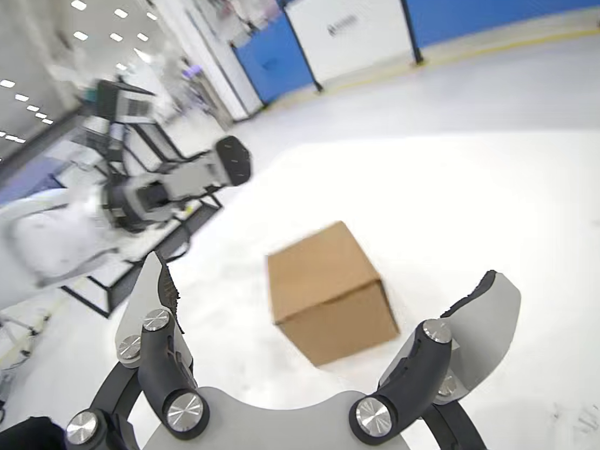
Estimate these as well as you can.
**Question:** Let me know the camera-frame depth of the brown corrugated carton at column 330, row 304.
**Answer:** ~18.4 cm

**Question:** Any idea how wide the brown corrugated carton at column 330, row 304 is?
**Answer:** ~8.2 cm

